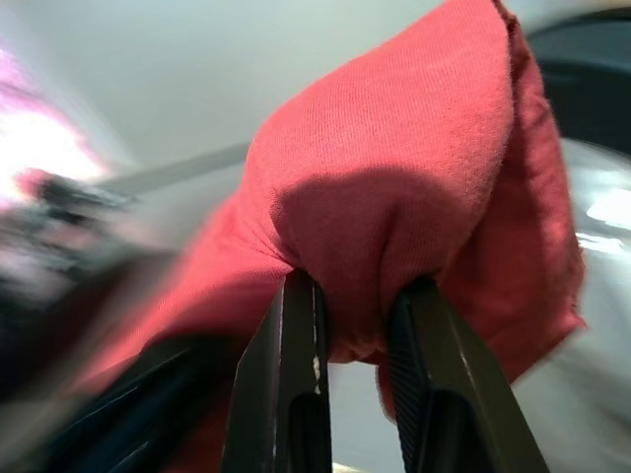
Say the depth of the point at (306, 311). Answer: 8.3 cm.
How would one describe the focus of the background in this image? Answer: The background is heavily blurred and lacks clear detail.
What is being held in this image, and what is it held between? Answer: A red cloth is held between the two dark fingers of the gripper.
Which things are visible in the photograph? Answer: A red cloth, dark gripper fingers and blurred pale surfaces
